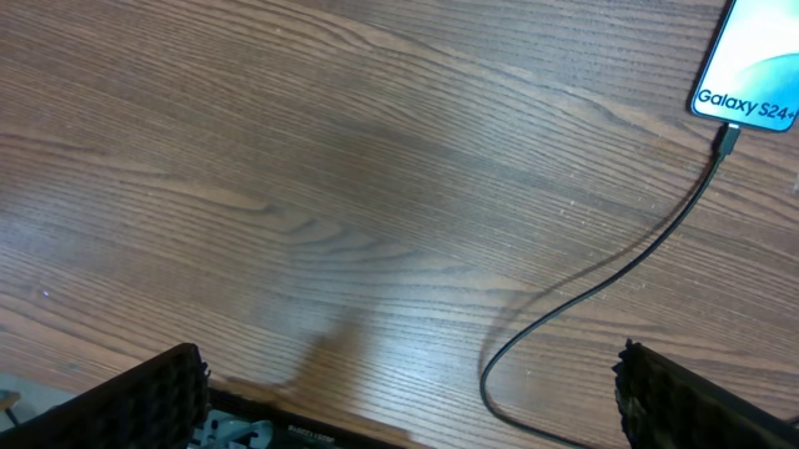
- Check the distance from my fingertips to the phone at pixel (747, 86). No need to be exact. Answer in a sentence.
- Measured at the fingertips, my distance to the phone at pixel (747, 86) is 35 centimeters.
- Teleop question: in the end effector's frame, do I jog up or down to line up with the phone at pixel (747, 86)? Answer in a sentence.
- To aim directly at the phone at pixel (747, 86), the end effector must shift, in its own frame, up.
